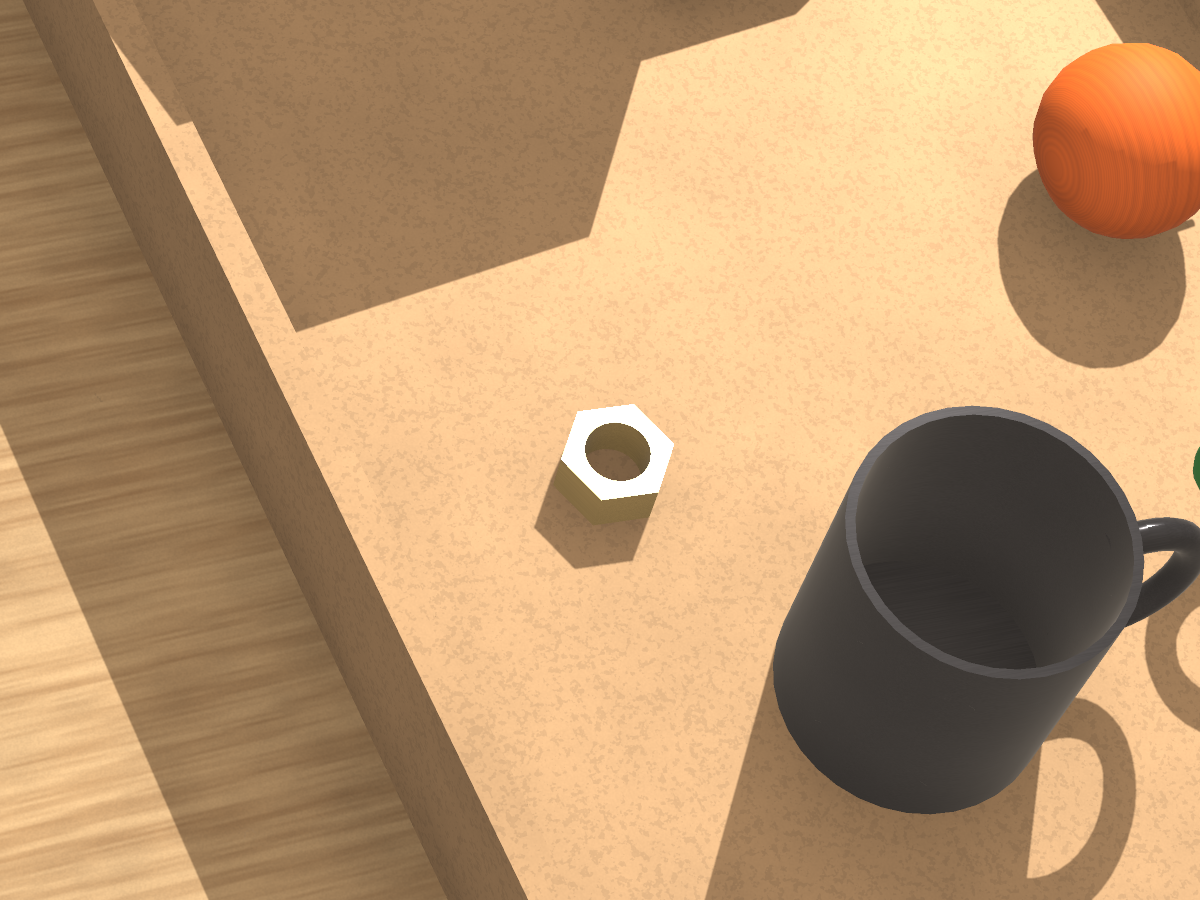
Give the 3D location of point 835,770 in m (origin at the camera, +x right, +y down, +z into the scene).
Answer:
(0.071, 0.097, 0.919)

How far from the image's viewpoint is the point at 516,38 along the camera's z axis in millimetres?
1044

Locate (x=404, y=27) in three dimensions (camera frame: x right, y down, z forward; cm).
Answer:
(-6.7, -14.4, 103.8)

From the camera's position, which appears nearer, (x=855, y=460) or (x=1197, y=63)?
(x=855, y=460)

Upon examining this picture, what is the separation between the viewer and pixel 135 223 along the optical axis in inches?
38.44

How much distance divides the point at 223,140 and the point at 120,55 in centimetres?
8.3

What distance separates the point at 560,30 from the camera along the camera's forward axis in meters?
1.049

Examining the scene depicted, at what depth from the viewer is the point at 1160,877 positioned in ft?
3.041

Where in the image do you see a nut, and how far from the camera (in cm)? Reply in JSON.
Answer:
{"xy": [625, 439], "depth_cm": 96.3}

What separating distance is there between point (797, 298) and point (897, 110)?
90 millimetres

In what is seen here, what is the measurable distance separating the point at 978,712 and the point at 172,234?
288 millimetres

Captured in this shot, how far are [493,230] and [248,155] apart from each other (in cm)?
8.4

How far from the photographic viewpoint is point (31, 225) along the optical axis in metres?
0.979

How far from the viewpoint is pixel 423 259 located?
3.260 feet

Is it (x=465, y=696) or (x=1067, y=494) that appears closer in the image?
(x=465, y=696)

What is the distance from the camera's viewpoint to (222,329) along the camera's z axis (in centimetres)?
91.8

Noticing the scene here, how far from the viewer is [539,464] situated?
963mm

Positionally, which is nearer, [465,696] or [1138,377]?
[465,696]
